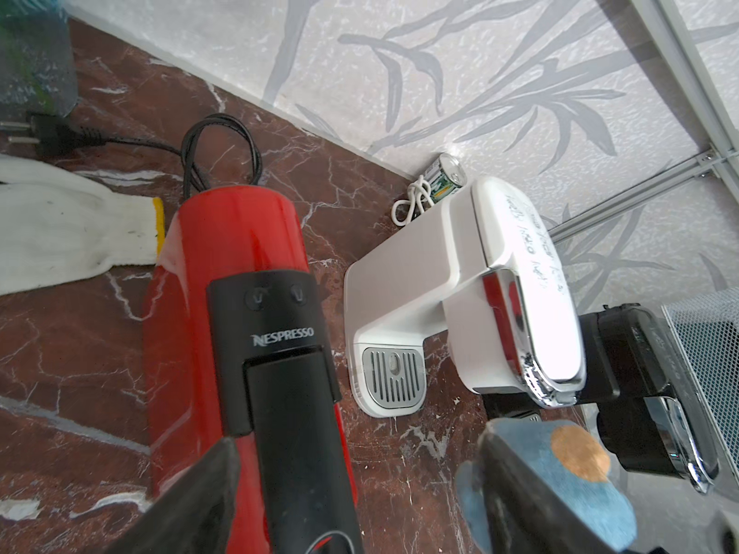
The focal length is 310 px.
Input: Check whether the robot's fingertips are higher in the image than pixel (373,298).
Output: No.
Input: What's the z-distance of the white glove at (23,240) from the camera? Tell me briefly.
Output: Close to 0.264 m.
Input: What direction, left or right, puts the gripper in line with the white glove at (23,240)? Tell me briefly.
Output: Left!
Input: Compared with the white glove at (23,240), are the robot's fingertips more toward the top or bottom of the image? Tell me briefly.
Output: The robot's fingertips are nearer the bottom of the image than the white glove at (23,240).
